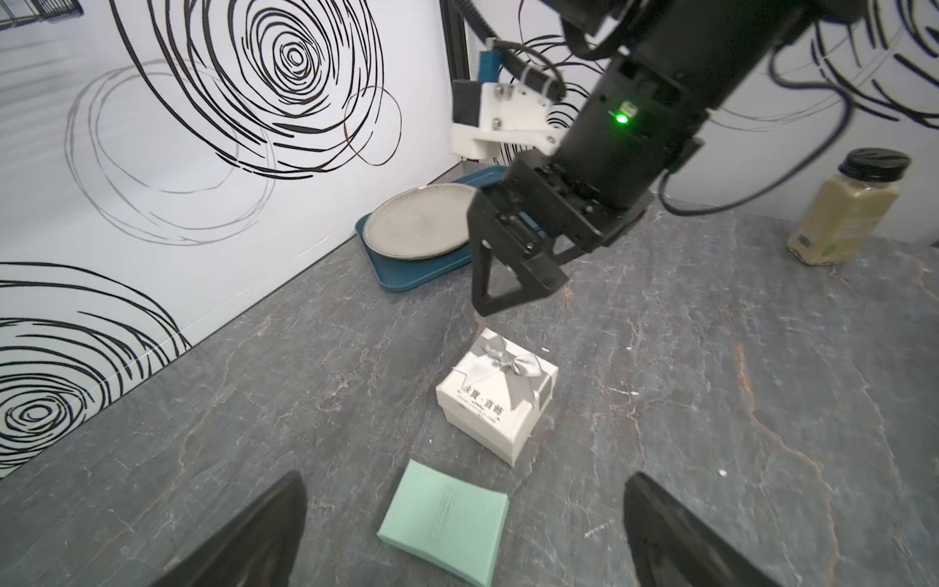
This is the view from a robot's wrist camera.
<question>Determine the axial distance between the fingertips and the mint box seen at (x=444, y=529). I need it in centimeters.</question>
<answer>Roughly 7.0 centimeters.</answer>
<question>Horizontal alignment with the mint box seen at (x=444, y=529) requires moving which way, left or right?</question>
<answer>Left, judging by the image.</answer>
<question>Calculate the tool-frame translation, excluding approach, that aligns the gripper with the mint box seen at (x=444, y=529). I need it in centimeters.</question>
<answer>Move 1.5 centimeters to the left and 14.5 centimeters down.</answer>
